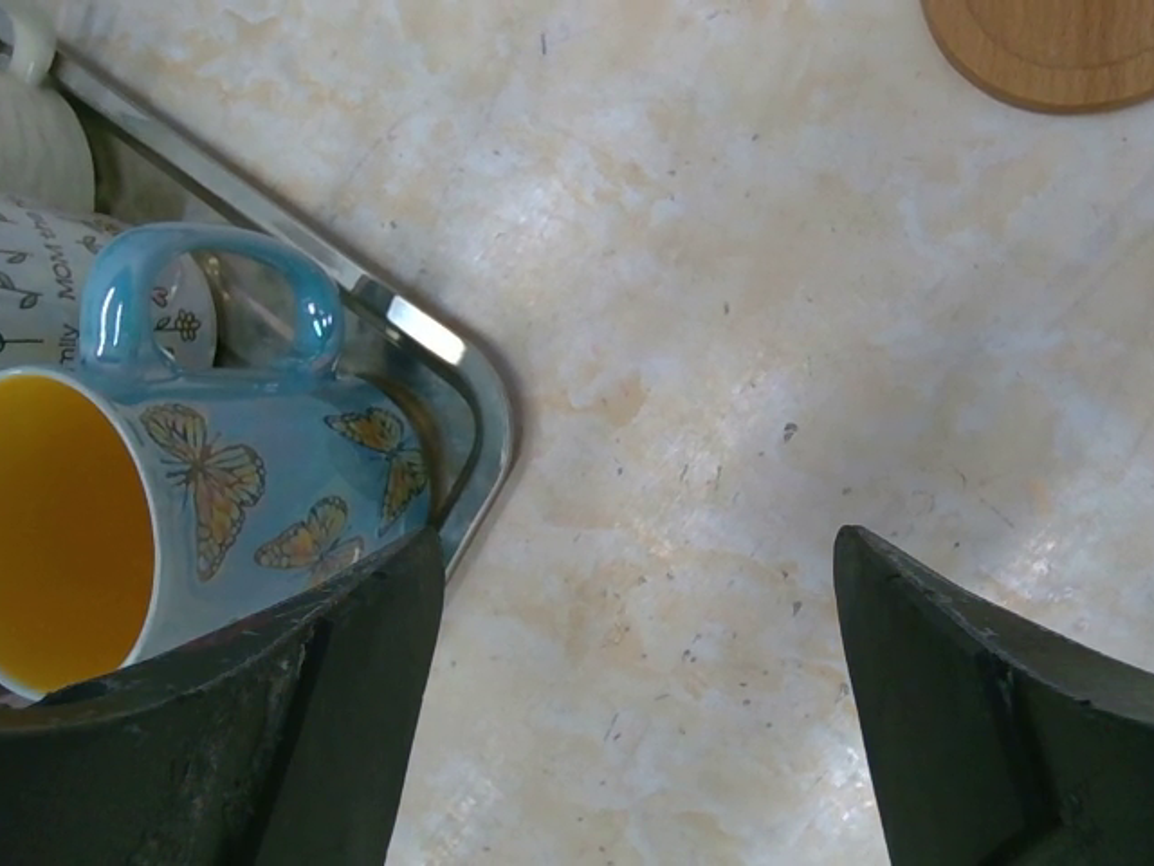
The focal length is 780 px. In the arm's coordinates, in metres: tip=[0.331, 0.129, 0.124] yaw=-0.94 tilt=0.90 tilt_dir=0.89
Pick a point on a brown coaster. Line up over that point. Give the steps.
Brown coaster: at (1064, 55)
Spot straight below the gripper: (747, 497)
Offset right in the picture ≈ 0.090 m
Offset up in the picture ≈ 0.125 m
Picture right, in the arm's axes = (cos(yaw), sin(yaw)) = (cos(-0.94), sin(-0.94)) = (0.590, -0.808)
Picture up, in the arm's axes = (-sin(yaw), cos(yaw)) = (0.808, 0.590)
Move = offset right × picture right + offset up × picture up = 0.090 × (0.590, -0.808) + 0.125 × (0.808, 0.590) = (0.154, 0.001) m
Target = tip + move = (0.331, 0.129) + (0.154, 0.001) = (0.485, 0.130) m
Distance to move = √(0.154² + 0.001²) = 0.154 m
Already lined up (within 0.02 m)? 0.154 ≥ 0.02, so no
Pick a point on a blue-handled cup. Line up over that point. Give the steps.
Blue-handled cup: at (155, 491)
Spot straight below the gripper: (747, 497)
Offset right in the picture ≈ -0.119 m
Offset up in the picture ≈ 0.007 m
Picture right, in the arm's axes = (cos(yaw), sin(yaw)) = (cos(-0.94), sin(-0.94)) = (0.590, -0.808)
Picture up, in the arm's axes = (-sin(yaw), cos(yaw)) = (0.808, 0.590)
Move = offset right × picture right + offset up × picture up = -0.119 × (0.590, -0.808) + 0.007 × (0.808, 0.590) = (-0.065, 0.100) m
Target = tip + move = (0.331, 0.129) + (-0.065, 0.100) = (0.266, 0.229) m
Distance to move = √((-0.065)² + 0.100²) = 0.119 m
Already lined up (within 0.02 m)? 0.119 ≥ 0.02, so no
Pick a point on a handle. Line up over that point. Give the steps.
Handle: at (119, 350)
Spot straight below the gripper: (747, 497)
Offset right in the picture ≈ -0.143 m
Offset up in the picture ≈ 0.042 m
Picture right, in the arm's axes = (cos(yaw), sin(yaw)) = (cos(-0.94), sin(-0.94)) = (0.590, -0.808)
Picture up, in the arm's axes = (-sin(yaw), cos(yaw)) = (0.808, 0.590)
Move = offset right × picture right + offset up × picture up = -0.143 × (0.590, -0.808) + 0.042 × (0.808, 0.590) = (-0.050, 0.140) m
Target = tip + move = (0.331, 0.129) + (-0.050, 0.140) = (0.281, 0.269) m
Distance to move = √((-0.050)² + 0.140²) = 0.149 m
Already lined up (within 0.02 m)? 0.149 ≥ 0.02, so no
